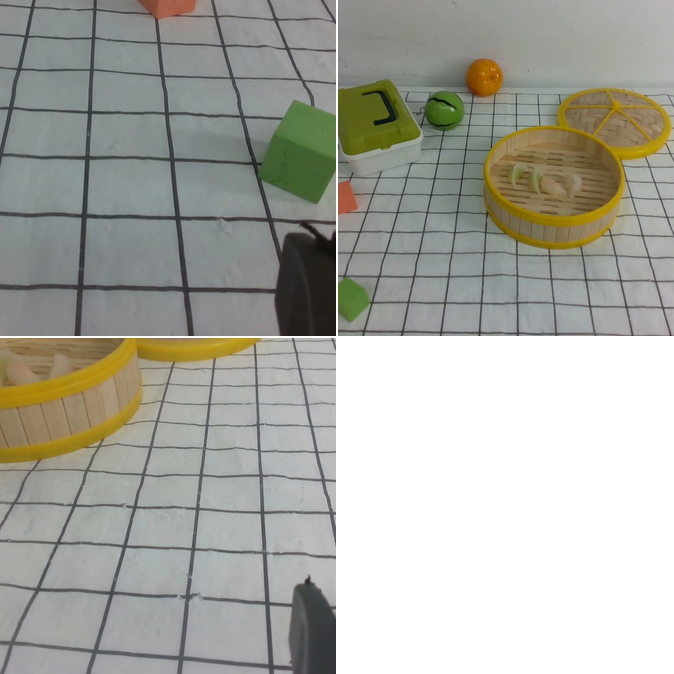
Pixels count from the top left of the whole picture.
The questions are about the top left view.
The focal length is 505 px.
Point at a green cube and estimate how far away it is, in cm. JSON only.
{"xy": [305, 152], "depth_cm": 25.2}
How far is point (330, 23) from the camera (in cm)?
40.6
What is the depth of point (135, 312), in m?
0.219
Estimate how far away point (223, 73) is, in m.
0.348
